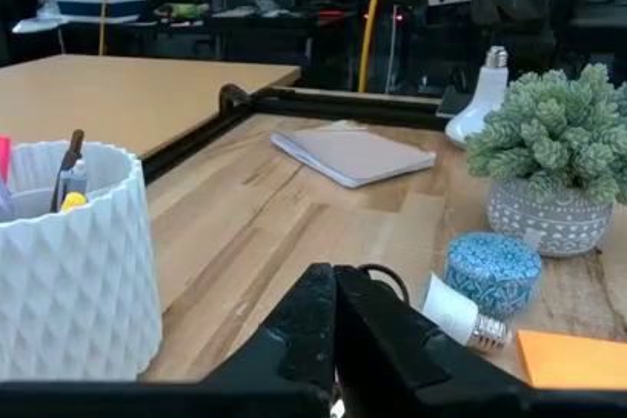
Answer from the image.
the sticky note @ (590, 363) distance (gripper tips)	27 cm
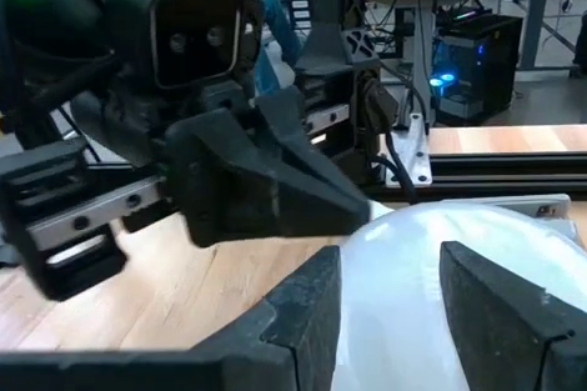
the dome @ (395, 294) distance (gripper tips)	2 cm
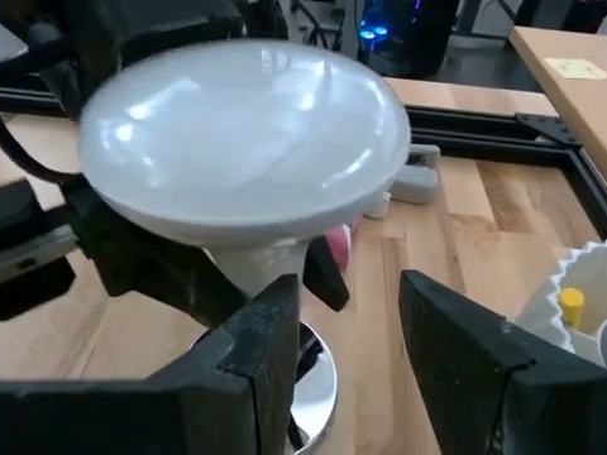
the shiny socket @ (311, 394) distance (gripper tips)	16 cm
